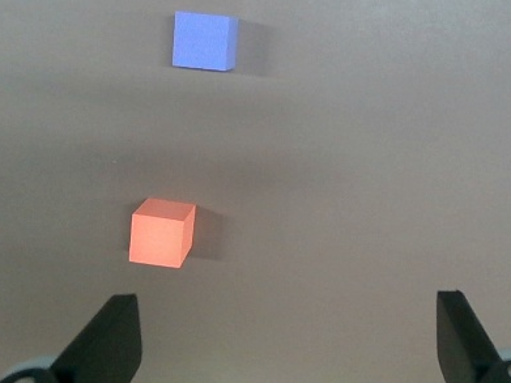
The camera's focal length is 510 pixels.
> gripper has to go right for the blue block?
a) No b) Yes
a
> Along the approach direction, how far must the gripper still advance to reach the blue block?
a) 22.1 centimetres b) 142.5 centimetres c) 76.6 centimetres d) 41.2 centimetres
d
